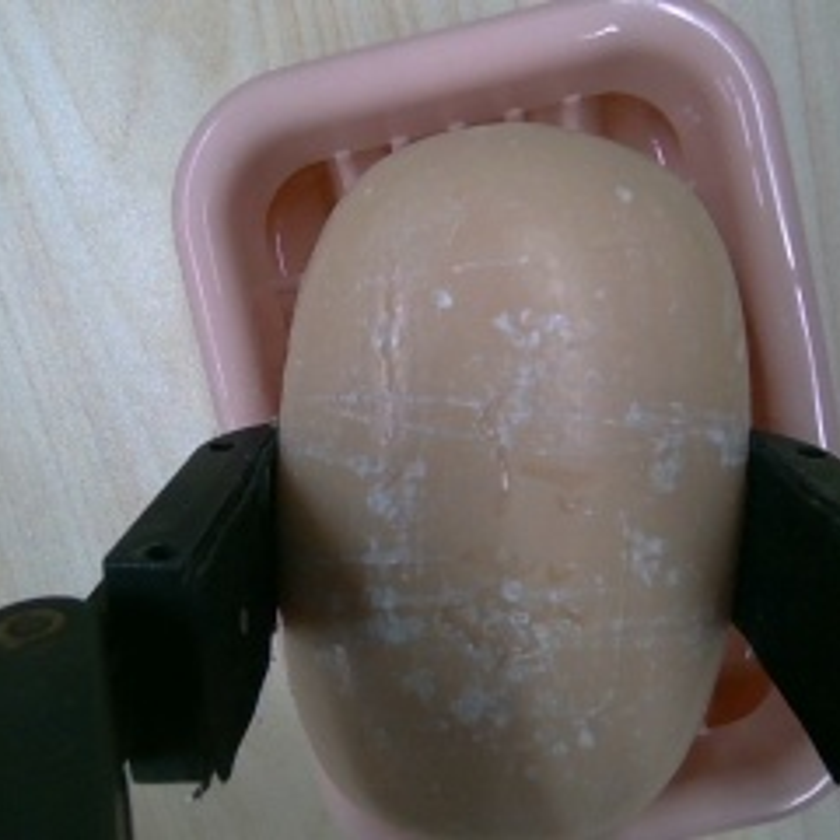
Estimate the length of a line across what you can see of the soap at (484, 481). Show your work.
Real size ≈ 5.0 cm
Endpoints: (281, 481), (743, 481)
Size in the image = 743 - 281 = 462 px
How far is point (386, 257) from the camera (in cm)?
7.6
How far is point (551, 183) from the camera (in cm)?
7.7
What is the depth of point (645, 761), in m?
0.079
